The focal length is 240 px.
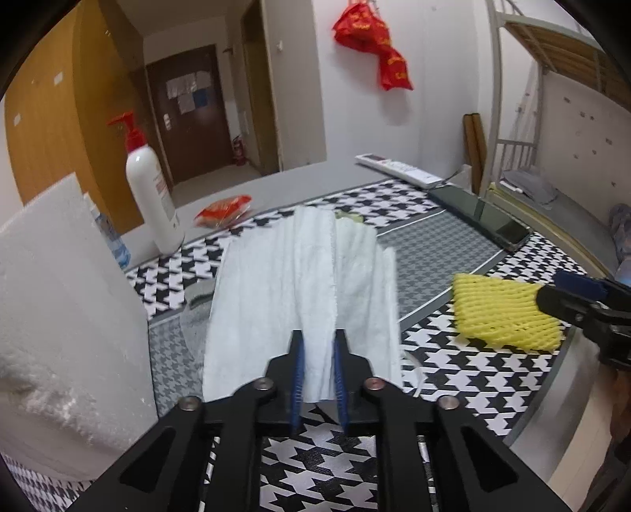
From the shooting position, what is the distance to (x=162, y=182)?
0.253m

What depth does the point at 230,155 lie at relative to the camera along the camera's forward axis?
324.7 cm

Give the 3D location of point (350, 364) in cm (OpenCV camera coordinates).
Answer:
(1.4, 3.7, 9.3)

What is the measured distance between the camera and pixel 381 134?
129.0 centimetres

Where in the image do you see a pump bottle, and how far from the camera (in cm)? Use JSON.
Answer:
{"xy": [152, 197], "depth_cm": 23.1}

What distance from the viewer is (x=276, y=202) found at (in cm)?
35.6

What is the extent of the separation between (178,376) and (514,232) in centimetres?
40.5

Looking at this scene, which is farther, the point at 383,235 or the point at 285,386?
the point at 383,235

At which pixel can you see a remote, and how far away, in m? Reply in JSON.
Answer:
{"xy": [398, 169], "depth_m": 0.389}

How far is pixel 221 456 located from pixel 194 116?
386.3 centimetres

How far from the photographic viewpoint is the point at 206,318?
19.0 centimetres

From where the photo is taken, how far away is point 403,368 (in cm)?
15.2

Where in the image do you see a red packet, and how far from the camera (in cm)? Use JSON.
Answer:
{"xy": [223, 211], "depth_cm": 30.9}

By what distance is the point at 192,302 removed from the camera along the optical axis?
0.193m

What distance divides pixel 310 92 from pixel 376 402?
1.472 meters

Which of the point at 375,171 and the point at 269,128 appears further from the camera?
the point at 269,128

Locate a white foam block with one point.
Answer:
(67, 307)

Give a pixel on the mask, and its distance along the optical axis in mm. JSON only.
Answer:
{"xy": [300, 284], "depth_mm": 133}

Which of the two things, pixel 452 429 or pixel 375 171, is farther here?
pixel 375 171

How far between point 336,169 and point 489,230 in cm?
31.5

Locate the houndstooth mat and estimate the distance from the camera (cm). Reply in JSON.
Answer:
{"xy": [465, 378], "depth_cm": 13.7}

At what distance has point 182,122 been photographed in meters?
2.578

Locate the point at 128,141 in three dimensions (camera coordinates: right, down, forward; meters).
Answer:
(-0.228, -0.161, 0.193)
